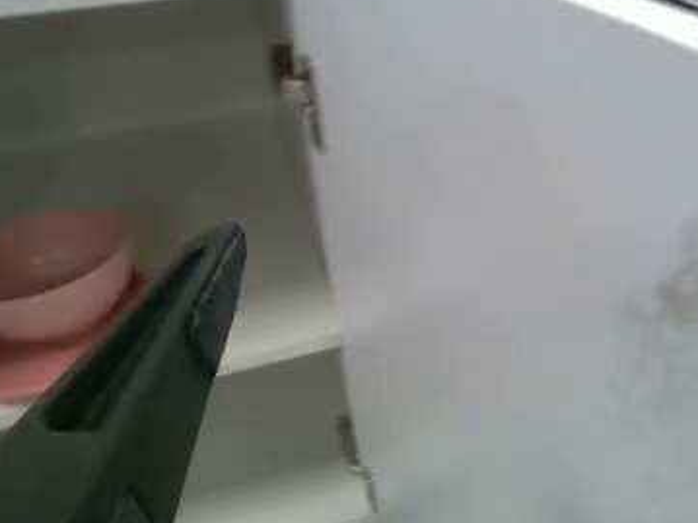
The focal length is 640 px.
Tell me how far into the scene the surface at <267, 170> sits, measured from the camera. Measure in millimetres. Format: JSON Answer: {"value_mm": 781}
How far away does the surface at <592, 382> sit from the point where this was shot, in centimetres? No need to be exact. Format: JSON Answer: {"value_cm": 20}
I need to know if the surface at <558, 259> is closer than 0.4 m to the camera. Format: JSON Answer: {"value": true}
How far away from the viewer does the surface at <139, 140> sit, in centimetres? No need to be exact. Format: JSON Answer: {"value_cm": 86}
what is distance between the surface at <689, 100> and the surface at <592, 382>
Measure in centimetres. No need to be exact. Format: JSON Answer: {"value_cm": 11}
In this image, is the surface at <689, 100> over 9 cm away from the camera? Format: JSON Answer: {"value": true}
